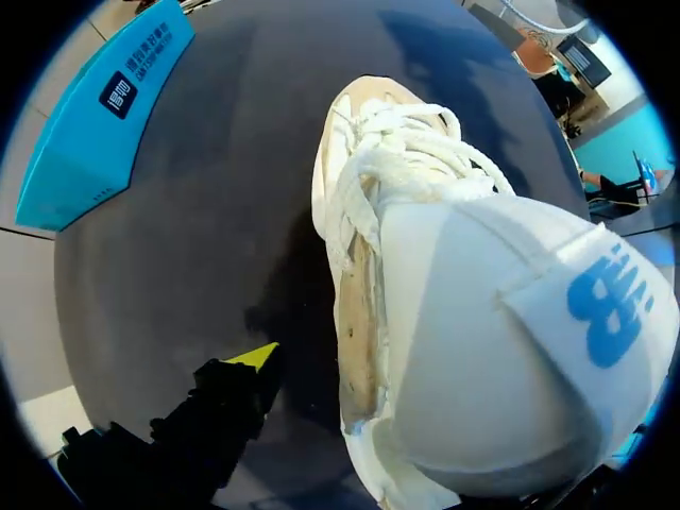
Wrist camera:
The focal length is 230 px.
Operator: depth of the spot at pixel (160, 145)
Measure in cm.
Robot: 17.0 centimetres.
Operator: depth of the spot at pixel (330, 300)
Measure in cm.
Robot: 16.2 centimetres.
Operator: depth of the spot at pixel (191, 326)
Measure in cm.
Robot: 15.7 centimetres.
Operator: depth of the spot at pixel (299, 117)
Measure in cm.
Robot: 17.3 centimetres.
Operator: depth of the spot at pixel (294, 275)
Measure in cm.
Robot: 16.3 centimetres.
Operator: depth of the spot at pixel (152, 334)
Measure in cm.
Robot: 15.5 centimetres.
